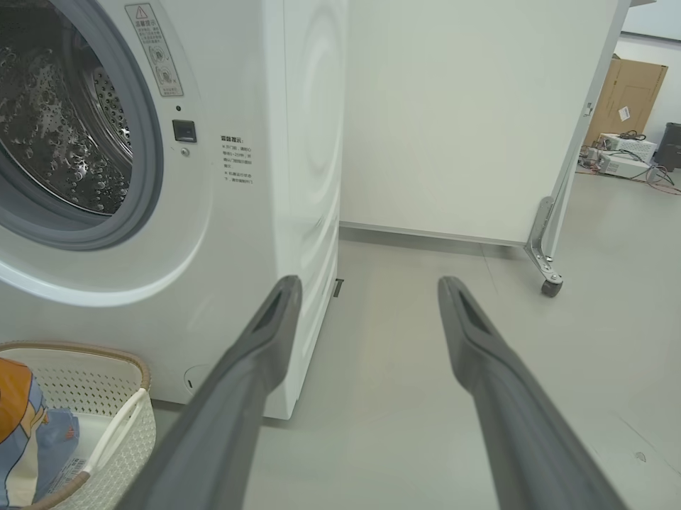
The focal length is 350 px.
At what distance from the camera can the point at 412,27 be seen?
811 millimetres

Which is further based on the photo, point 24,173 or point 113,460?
point 24,173

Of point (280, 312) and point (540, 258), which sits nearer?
point (280, 312)

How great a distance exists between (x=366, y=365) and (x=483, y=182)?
606 mm

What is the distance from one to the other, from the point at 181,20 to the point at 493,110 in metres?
0.780

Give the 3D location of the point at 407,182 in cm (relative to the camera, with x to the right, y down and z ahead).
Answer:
(18.7, -20.3, 97.6)

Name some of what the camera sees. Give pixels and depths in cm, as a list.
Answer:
- basket [108, 382]: 50.9 cm
- cardboard box [626, 99]: 238.7 cm
- dark bin [679, 142]: 225.5 cm

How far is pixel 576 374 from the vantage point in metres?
0.666

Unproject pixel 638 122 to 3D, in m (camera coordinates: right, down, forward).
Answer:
(2.166, -0.968, 2.427)

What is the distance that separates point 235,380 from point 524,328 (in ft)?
2.831

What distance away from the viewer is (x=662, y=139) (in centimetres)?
245.3

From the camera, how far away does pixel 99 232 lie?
43.2 centimetres

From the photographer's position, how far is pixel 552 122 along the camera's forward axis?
0.857 metres

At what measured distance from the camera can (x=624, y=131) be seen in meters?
2.479

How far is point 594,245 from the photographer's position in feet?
3.917

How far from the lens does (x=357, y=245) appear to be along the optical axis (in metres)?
1.125

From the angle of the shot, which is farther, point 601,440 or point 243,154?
point 601,440

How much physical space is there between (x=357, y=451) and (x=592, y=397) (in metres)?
0.471
